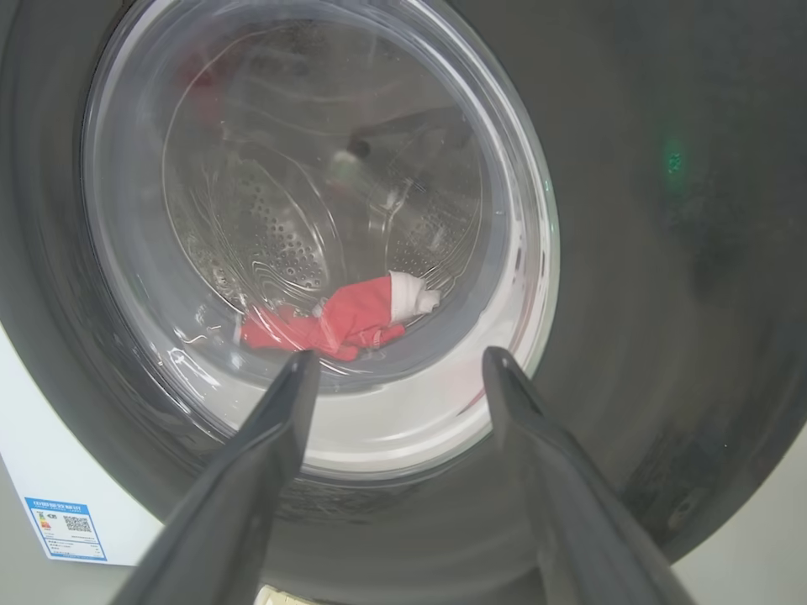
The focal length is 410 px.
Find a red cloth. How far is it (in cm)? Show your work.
Position in the image: (353, 328)
Edge pixels: (251, 346), (390, 312)
Span in pixels = sqrt((390 - 251)^2 + (346 - 312)^2) = 143 px
Physical span: about 14.2 cm
Depth = focal length * physical span / span in pixels = 410 * 14.2 / 143 = 40.7 cm
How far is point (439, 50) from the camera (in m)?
0.268
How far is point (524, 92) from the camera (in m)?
0.257
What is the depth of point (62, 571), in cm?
48.6
